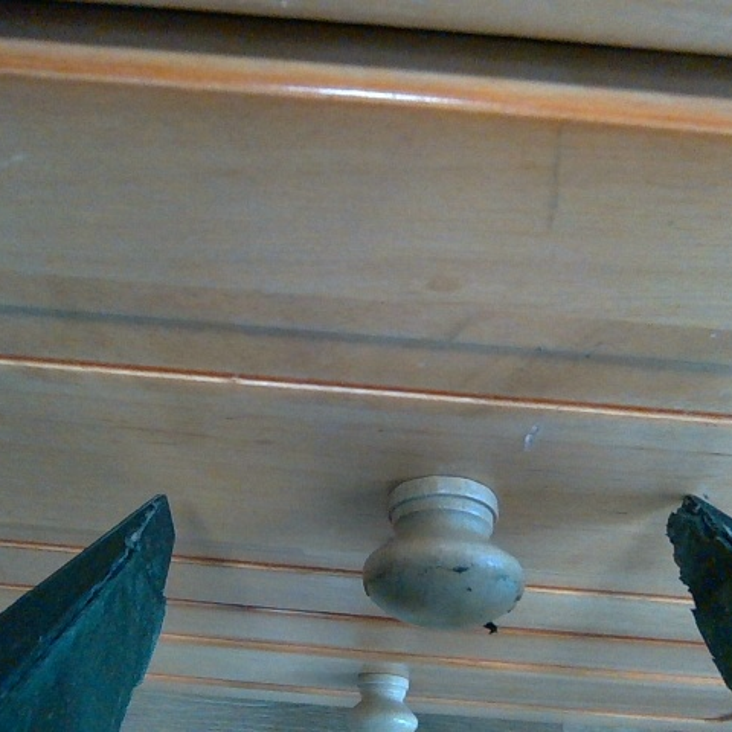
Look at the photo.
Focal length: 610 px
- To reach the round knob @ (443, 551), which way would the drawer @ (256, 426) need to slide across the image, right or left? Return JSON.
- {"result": "right"}
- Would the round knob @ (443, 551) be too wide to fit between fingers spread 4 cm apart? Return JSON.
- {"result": false}
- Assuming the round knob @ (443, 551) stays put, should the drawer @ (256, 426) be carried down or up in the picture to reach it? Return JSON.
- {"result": "down"}
